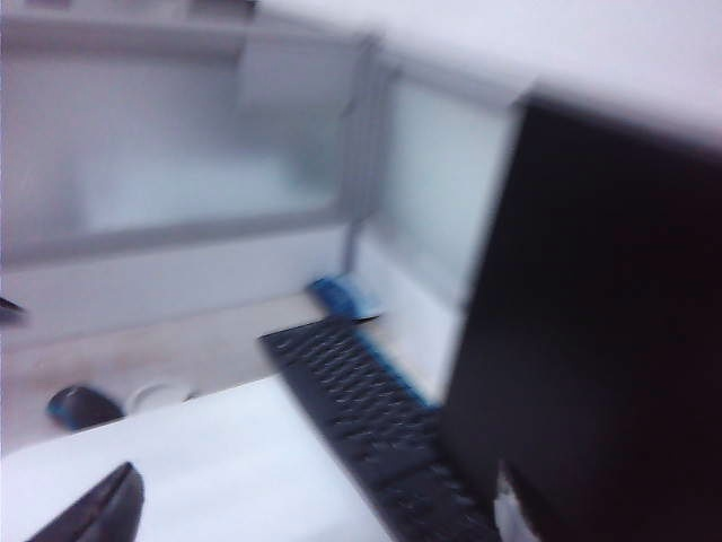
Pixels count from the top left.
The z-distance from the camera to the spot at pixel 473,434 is 44.2 cm.
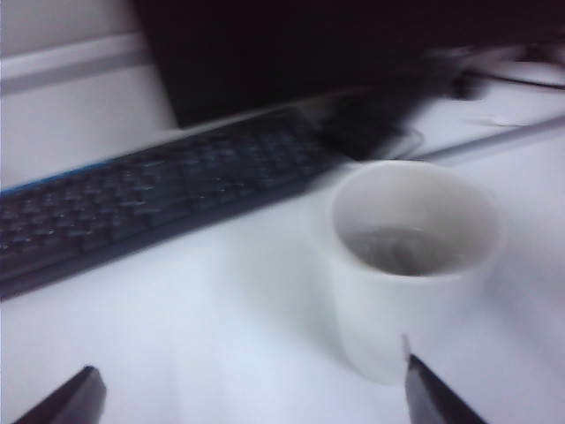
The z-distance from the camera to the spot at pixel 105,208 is 37.3 cm.
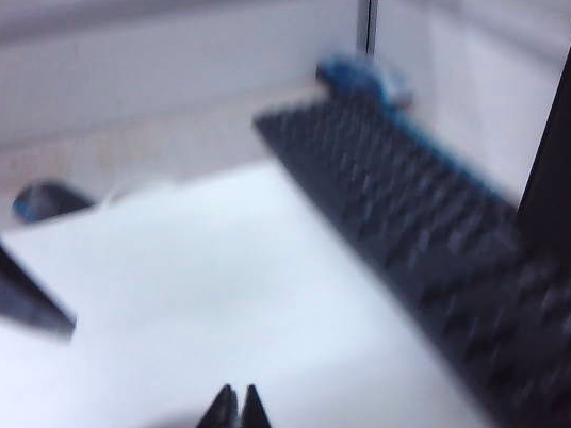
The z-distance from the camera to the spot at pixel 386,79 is 67.6 cm.
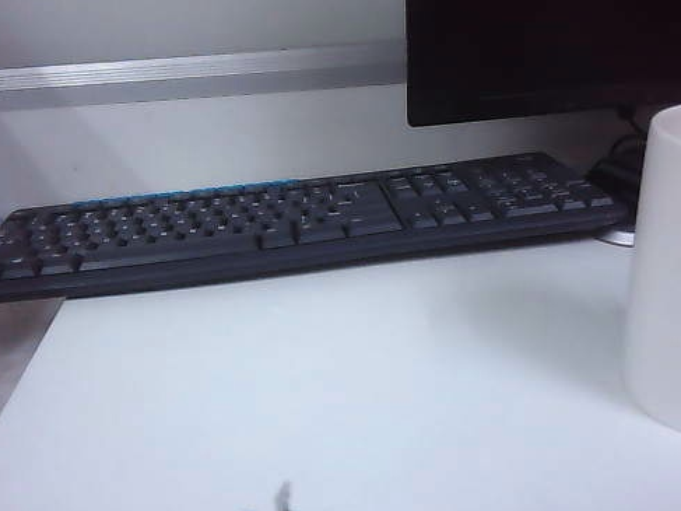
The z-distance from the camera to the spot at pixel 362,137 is 61.9 cm.
